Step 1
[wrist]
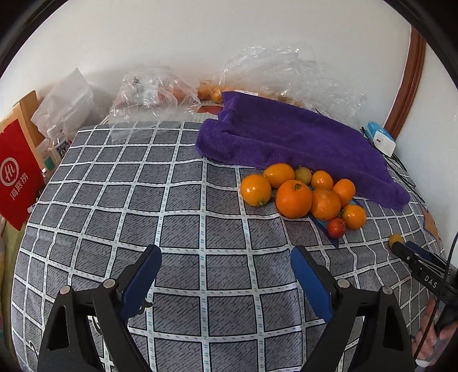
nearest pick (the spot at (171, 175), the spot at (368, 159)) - The spot at (171, 175)
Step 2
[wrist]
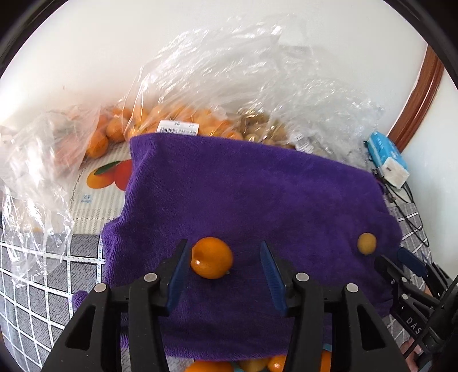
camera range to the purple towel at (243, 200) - 189 mm
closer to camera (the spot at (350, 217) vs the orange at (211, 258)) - The orange at (211, 258)
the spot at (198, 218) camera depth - 168 mm
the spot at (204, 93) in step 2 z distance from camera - 214 mm
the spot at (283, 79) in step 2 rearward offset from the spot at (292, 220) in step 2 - 34 mm
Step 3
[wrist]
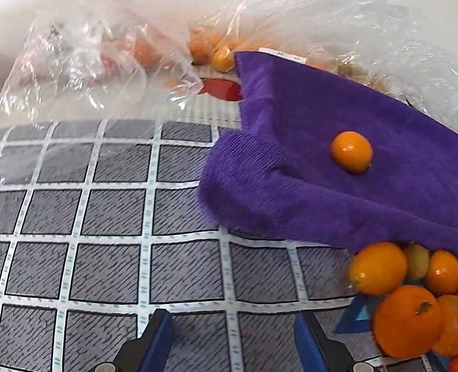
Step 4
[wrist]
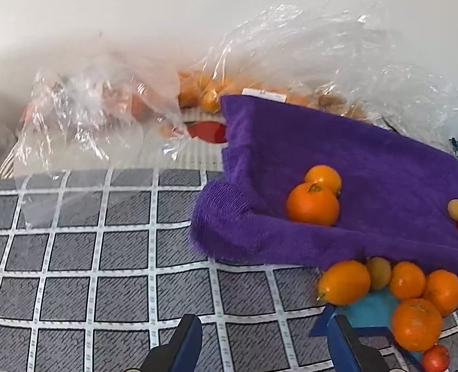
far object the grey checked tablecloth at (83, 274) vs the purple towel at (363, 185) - The purple towel
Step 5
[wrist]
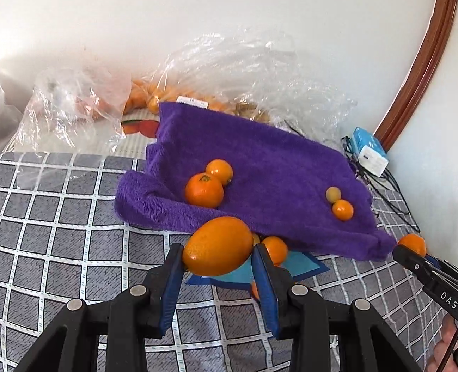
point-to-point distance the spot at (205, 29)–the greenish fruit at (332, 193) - 385 mm
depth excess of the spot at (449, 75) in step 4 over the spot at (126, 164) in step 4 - 182 mm
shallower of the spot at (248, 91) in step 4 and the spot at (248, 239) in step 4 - The spot at (248, 239) in step 4
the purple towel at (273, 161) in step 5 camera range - 352 mm
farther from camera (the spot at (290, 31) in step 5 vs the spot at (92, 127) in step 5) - The spot at (290, 31) in step 5
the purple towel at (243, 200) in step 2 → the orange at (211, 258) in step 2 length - 82 mm
